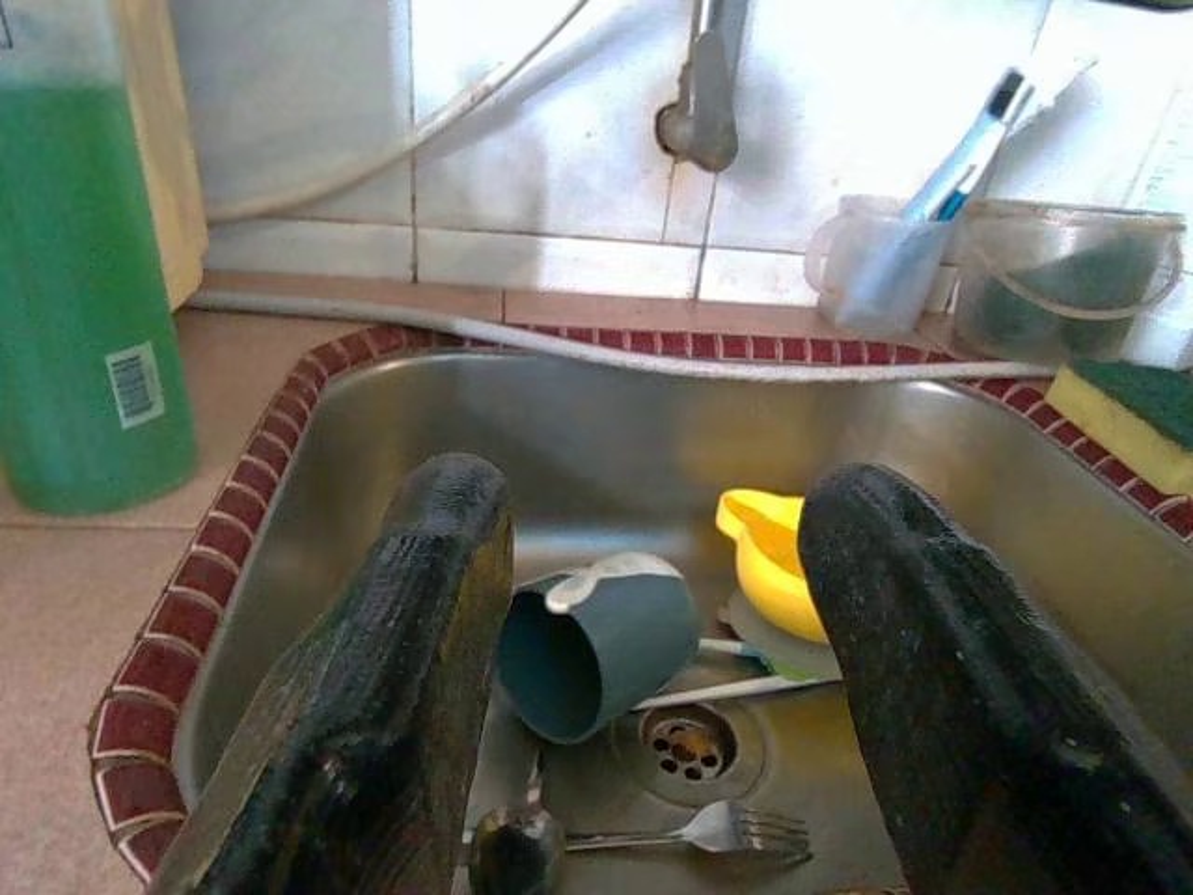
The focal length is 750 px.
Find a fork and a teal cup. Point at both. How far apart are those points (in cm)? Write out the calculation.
Fork: at (722, 828), depth ≈ 35.8 cm
Teal cup: at (593, 634), depth ≈ 35.3 cm
Difference in the image plane ≈ 11.3 cm
Depth difference = 35.8 − 35.3 = 0.5 cm
Distance = √(difference in the image plane² + depth difference²) = √(11.3² + 0.5²) = 11.3 cm
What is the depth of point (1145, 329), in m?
0.497
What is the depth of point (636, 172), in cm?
48.7
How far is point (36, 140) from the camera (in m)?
0.205
